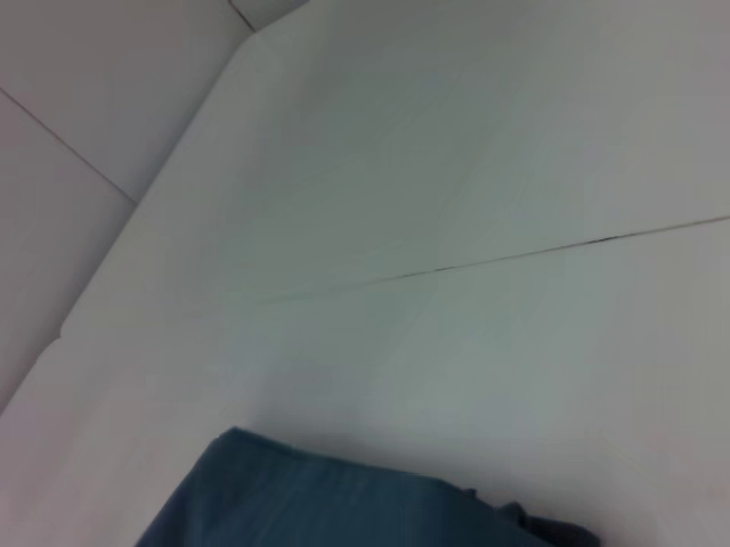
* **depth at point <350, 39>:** 849 millimetres
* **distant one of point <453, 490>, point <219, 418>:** point <219, 418>
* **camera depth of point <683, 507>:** 278 millimetres
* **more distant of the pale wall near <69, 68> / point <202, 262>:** the pale wall near <69, 68>
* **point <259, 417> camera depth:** 488 millimetres
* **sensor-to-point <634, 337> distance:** 341 millimetres
